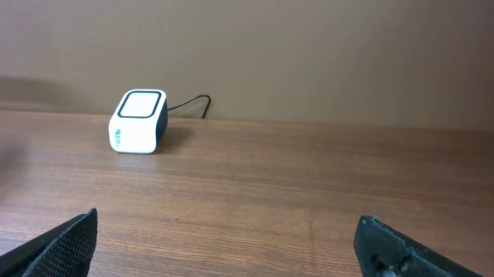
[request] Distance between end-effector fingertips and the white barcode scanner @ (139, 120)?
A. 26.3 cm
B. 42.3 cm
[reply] B
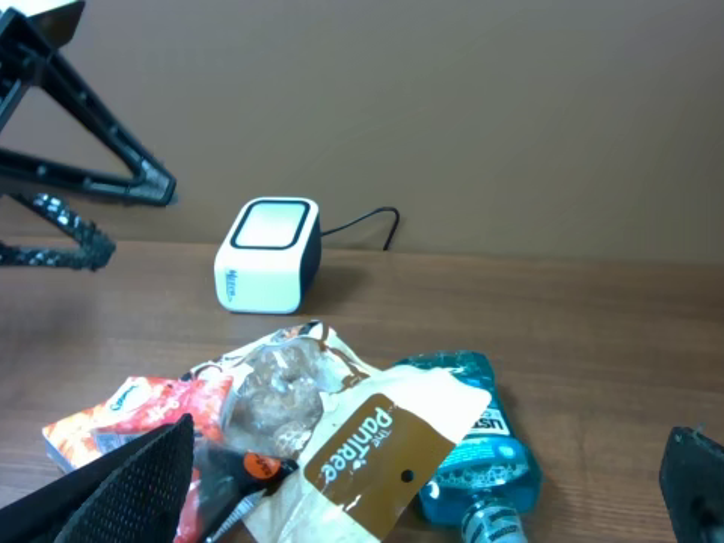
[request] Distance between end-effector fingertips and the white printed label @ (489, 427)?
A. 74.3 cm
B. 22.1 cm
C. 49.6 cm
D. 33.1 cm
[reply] B
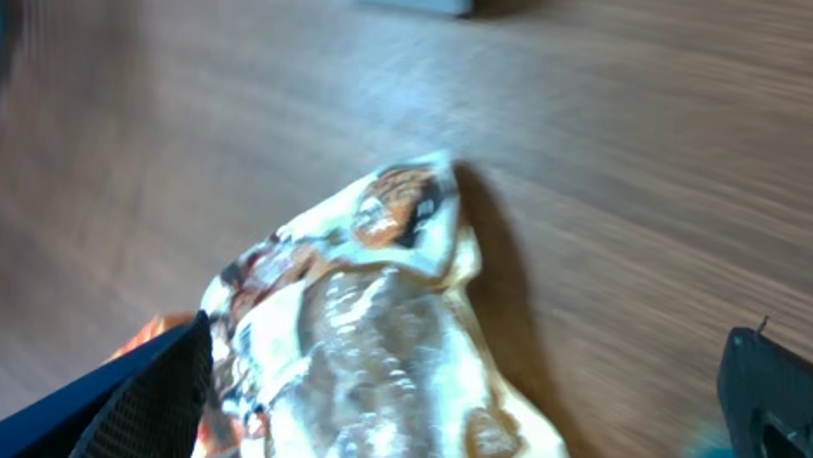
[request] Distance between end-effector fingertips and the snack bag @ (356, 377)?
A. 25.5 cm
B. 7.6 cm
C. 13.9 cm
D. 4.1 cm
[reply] C
